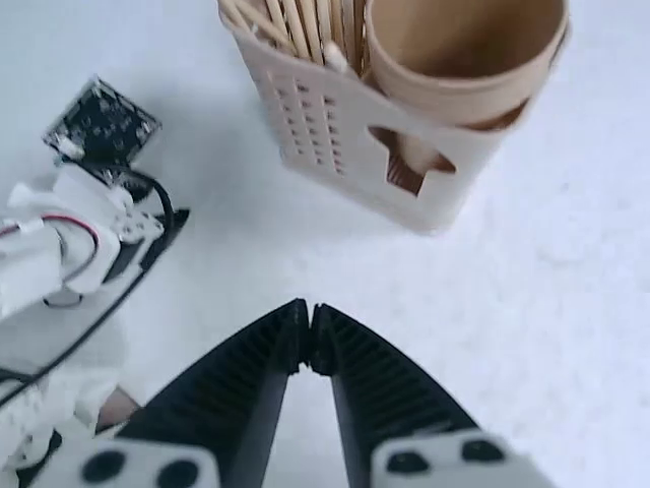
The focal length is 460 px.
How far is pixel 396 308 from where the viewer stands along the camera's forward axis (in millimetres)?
340

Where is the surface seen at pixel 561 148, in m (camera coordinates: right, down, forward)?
(0.177, -0.074, 0.359)

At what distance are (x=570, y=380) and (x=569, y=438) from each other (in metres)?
0.04

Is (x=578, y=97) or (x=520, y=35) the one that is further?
(x=578, y=97)

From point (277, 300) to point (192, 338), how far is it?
0.07 m

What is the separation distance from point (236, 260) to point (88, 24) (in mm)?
272

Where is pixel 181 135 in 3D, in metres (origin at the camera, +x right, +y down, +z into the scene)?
(-0.133, -0.094, 0.397)

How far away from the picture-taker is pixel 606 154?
1.167 feet

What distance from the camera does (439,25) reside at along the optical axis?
22.5 cm

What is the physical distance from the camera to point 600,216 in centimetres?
34.4

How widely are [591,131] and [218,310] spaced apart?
0.32 meters

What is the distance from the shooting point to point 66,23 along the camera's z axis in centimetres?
42.7

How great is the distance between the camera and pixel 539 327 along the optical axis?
0.33 meters

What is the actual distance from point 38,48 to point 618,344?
54.4 cm

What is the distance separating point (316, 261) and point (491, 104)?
0.20 m

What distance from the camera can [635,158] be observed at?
35.3cm

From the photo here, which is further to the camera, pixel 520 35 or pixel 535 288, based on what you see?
pixel 535 288

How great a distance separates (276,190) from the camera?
0.38 meters

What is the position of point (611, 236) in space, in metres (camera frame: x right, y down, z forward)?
(0.204, -0.006, 0.339)

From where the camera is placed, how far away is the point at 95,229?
0.24m
